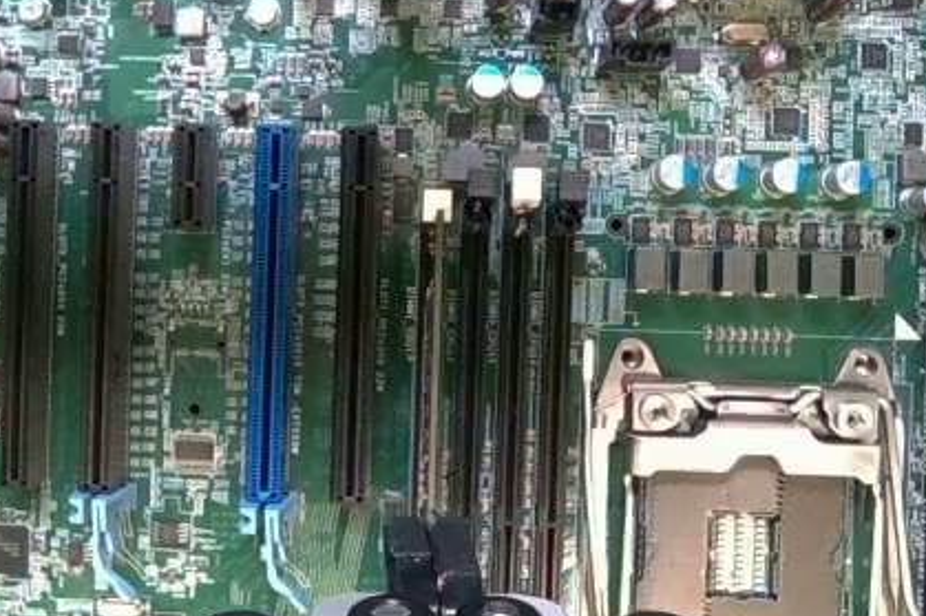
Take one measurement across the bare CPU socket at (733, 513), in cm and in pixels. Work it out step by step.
Actual size ≈ 6.7 cm
Edges: (624, 510), (900, 520)
Size in pixels = √((900 − 624)² + (520 − 510)²) = 276 px
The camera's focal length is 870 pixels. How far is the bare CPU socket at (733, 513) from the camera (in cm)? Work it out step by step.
Distance = focal length × actual size ÷ size in pixels = 870 × 6.7 ÷ 276 = 21.1 cm
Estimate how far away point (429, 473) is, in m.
0.21
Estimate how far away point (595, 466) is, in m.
0.21
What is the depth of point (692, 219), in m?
0.21
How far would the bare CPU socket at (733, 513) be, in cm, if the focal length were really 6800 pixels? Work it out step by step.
Distance = focal length × actual size ÷ size in pixels = 6800 × 6.7 ÷ 276 = 165.1 cm
